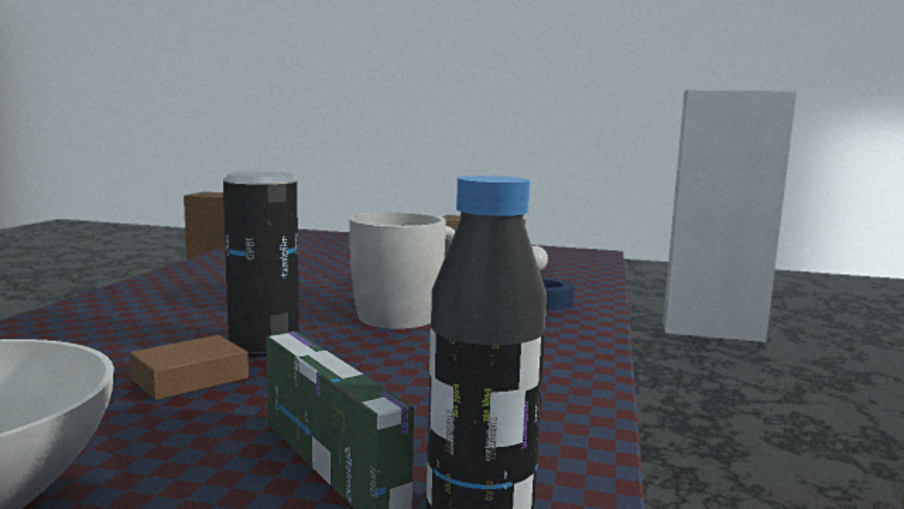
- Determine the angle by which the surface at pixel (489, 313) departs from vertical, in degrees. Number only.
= 1
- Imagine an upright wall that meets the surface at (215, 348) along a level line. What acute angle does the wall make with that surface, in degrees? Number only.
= 90
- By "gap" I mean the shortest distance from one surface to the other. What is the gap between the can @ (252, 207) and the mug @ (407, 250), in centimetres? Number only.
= 6.4
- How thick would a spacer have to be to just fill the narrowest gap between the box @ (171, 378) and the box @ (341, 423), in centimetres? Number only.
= 7.5
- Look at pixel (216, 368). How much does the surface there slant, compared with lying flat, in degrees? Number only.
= 90
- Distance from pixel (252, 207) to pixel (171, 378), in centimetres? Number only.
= 12.9
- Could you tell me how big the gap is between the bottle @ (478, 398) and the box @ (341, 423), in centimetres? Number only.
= 0.7
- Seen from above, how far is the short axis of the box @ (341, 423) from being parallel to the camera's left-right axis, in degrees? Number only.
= 36
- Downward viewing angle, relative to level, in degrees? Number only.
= 11
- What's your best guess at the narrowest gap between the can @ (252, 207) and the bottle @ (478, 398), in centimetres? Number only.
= 23.1
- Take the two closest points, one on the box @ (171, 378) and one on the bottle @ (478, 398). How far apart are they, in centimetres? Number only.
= 20.2
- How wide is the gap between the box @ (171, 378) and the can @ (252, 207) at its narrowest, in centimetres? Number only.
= 1.4
